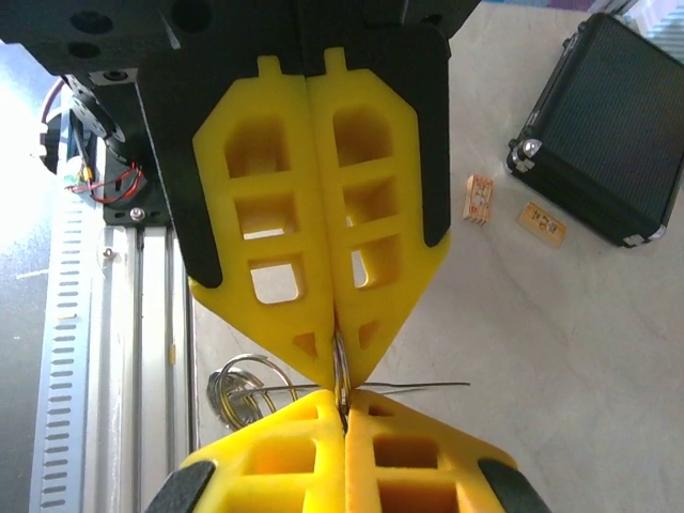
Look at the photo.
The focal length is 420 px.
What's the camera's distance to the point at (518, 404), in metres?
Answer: 0.478 metres
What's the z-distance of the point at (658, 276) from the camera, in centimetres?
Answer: 57.1 centimetres
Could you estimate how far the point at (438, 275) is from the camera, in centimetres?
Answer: 50.3 centimetres
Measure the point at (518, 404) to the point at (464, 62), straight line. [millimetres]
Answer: 471 millimetres
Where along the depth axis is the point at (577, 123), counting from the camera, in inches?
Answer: 20.8 inches
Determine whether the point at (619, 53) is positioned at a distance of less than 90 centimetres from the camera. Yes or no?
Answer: yes
